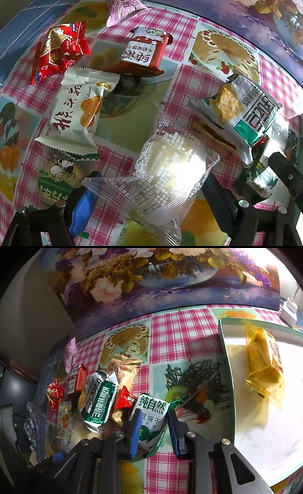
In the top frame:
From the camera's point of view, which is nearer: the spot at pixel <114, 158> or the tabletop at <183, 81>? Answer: The spot at pixel <114, 158>, it seems.
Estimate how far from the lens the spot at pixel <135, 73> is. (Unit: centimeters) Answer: About 14.6 centimeters from the camera.
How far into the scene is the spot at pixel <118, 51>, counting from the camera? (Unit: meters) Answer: Looks like 0.170 meters.
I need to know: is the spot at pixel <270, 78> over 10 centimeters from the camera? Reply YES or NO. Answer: YES.
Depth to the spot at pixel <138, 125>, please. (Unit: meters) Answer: Roughly 0.143 meters from the viewpoint.
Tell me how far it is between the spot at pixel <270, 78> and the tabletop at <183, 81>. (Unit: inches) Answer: Around 6.7 inches, point to point.
